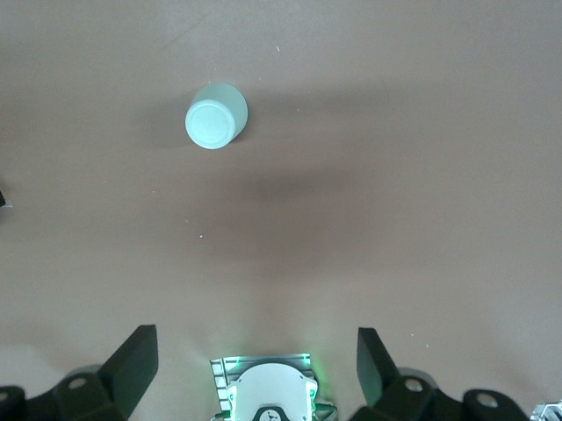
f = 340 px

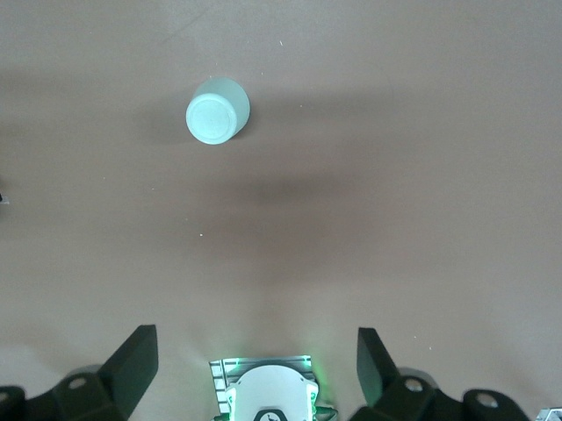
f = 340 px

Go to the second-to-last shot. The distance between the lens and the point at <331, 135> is 476 mm.
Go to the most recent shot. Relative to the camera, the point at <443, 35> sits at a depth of 415 mm.
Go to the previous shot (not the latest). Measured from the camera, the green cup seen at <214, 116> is 379 mm away.
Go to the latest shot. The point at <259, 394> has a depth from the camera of 611 mm.
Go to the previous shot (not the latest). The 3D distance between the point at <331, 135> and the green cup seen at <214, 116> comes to 173 mm.
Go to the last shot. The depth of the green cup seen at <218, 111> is 371 mm.
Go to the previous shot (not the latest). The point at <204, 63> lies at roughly 429 mm from the camera.
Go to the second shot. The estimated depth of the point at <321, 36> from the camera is 413 mm.
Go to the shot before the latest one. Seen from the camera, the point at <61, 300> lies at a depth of 597 mm.
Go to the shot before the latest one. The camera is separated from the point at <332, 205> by 525 mm.
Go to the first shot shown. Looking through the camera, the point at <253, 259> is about 567 mm away.
